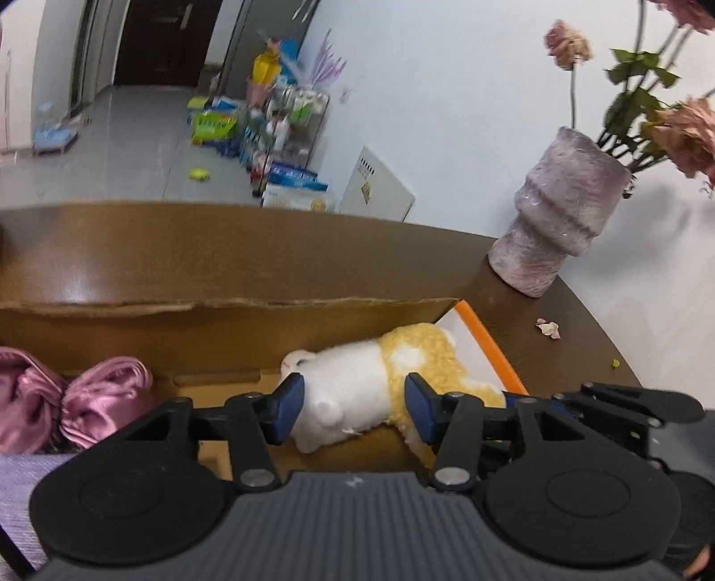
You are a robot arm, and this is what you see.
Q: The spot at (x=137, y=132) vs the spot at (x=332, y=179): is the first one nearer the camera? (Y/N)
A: N
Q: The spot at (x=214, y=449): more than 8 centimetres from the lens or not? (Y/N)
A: Y
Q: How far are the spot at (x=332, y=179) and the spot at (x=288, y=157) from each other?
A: 41.6 centimetres
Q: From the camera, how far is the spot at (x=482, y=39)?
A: 70.2 centimetres
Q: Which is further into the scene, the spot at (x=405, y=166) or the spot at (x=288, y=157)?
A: The spot at (x=288, y=157)
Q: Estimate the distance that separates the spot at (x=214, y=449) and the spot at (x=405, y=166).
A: 106.1 centimetres
